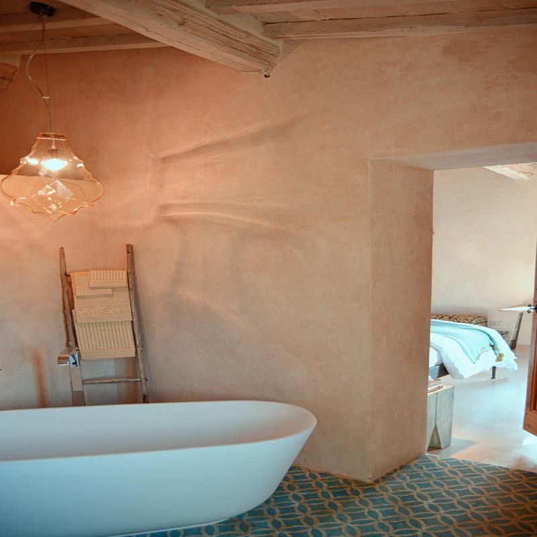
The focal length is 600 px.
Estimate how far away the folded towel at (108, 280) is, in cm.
362.7
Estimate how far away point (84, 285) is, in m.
3.60
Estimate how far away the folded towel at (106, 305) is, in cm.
361.5
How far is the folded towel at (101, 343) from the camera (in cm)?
363.7
